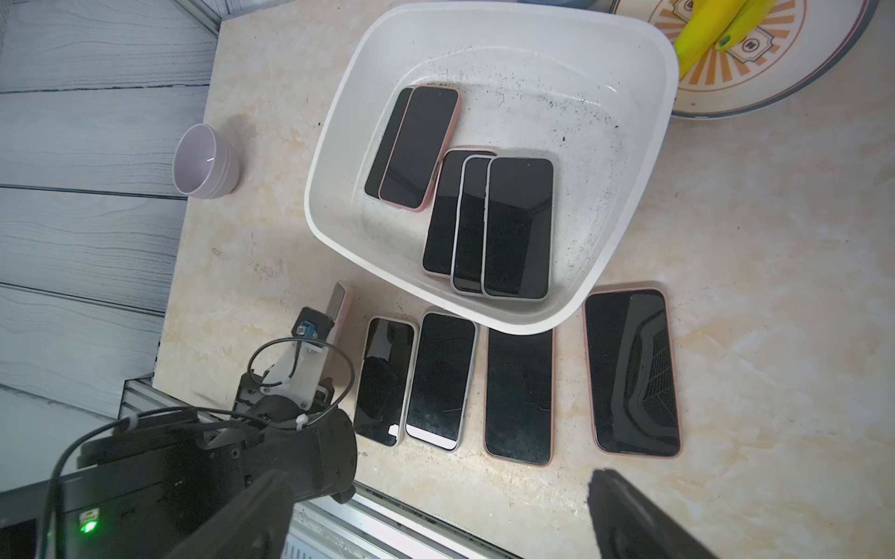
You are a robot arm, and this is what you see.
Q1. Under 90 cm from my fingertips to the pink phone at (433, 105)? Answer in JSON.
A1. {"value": true}

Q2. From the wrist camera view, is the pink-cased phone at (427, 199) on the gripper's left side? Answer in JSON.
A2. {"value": true}

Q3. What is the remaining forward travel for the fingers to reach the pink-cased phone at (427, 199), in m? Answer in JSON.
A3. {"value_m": 0.350}

